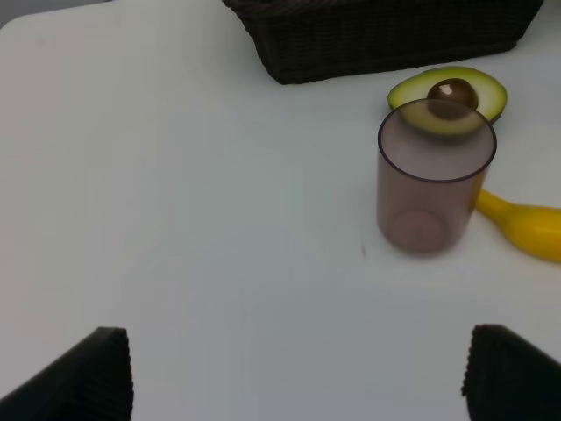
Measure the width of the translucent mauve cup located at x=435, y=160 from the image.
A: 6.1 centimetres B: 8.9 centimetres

A: 6.1 centimetres

